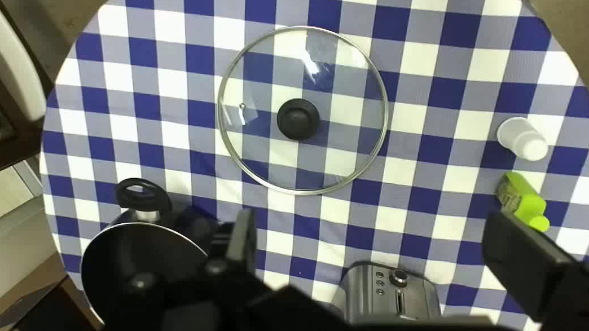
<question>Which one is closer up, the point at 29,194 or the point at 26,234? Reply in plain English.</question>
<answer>Between the point at 29,194 and the point at 26,234, the lens is nearest to the point at 26,234.</answer>
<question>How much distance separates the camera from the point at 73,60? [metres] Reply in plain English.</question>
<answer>The distance from the camera to the point at 73,60 comes out to 0.632 m.</answer>
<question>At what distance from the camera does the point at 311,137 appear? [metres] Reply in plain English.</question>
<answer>The distance between the lens and the point at 311,137 is 0.627 m.</answer>
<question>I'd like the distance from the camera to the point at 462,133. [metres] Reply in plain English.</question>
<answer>Looking through the camera, the point at 462,133 is about 0.588 m away.</answer>
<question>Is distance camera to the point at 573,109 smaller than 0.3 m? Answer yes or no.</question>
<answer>no</answer>
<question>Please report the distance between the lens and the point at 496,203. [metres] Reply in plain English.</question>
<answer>The scene depth at the point at 496,203 is 0.616 m.</answer>
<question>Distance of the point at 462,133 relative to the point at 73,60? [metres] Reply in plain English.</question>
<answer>Between the point at 73,60 and the point at 462,133, the distance is 0.587 m.</answer>
